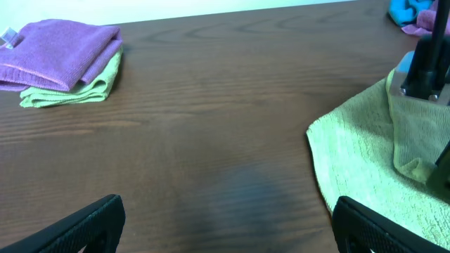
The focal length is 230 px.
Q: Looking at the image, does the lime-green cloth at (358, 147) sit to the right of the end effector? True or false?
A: true
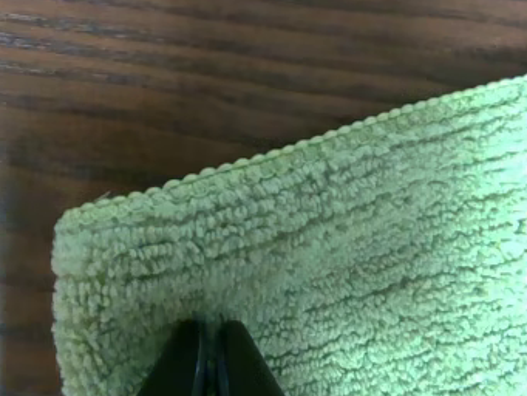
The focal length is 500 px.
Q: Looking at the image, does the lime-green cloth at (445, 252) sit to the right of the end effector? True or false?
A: true
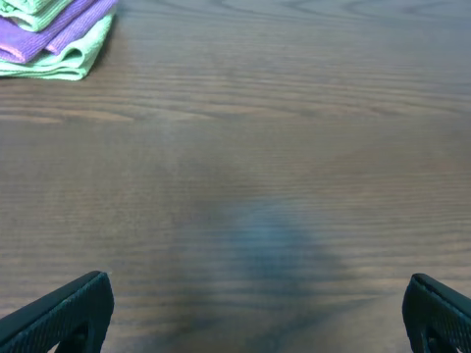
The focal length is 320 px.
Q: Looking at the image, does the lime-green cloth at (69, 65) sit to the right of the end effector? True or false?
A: false
